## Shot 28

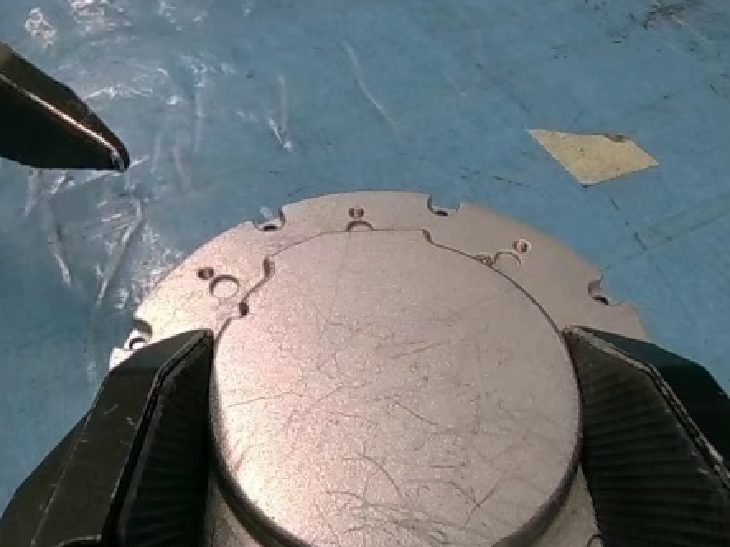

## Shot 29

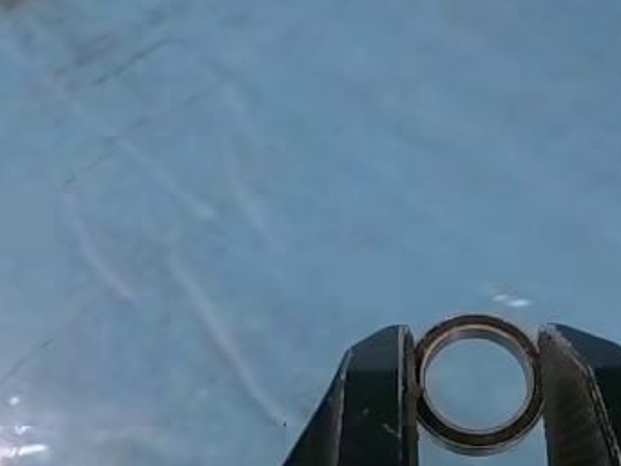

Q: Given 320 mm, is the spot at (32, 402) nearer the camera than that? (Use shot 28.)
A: yep
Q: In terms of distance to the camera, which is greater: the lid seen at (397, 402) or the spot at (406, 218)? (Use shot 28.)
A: the spot at (406, 218)
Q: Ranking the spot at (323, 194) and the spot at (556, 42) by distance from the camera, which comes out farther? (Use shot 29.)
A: the spot at (556, 42)
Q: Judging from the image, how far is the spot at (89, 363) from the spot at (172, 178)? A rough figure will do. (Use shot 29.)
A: ~64 mm
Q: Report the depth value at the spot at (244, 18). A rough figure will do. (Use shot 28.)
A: ~248 mm
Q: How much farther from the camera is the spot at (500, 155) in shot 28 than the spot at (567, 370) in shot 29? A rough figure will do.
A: 113 mm
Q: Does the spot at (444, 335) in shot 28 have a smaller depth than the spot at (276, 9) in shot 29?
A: yep
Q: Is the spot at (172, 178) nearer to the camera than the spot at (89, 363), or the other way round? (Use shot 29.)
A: the spot at (89, 363)
